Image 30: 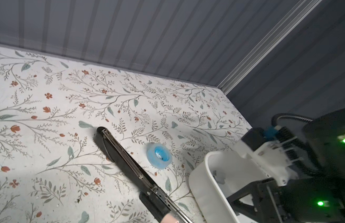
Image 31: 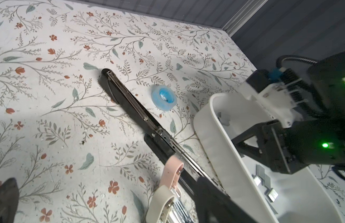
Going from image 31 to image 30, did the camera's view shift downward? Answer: no
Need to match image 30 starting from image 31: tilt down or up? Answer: up
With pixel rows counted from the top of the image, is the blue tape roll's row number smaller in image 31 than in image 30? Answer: yes
